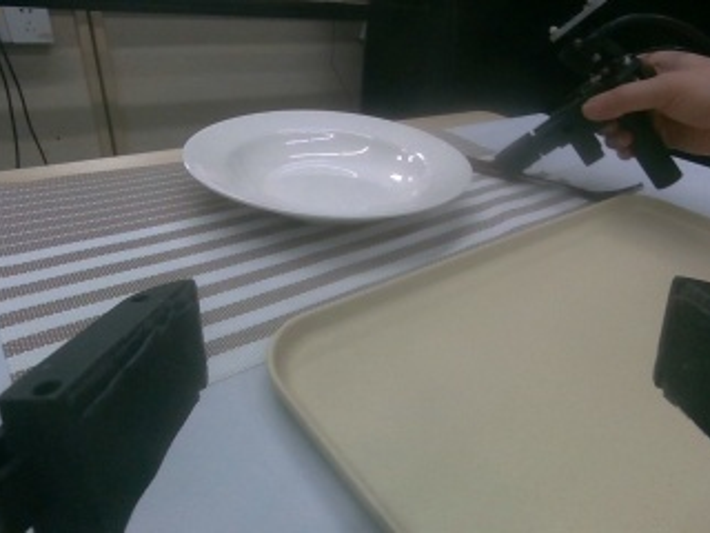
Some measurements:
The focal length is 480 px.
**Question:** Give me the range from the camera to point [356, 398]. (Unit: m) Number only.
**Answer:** 0.21

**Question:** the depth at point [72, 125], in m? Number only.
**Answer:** 1.33

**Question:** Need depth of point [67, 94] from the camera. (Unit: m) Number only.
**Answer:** 1.29

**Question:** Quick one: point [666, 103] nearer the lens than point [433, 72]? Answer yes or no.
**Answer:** Yes.

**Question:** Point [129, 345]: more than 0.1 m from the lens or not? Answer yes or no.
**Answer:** No.

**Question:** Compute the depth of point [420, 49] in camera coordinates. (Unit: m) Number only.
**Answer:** 1.38

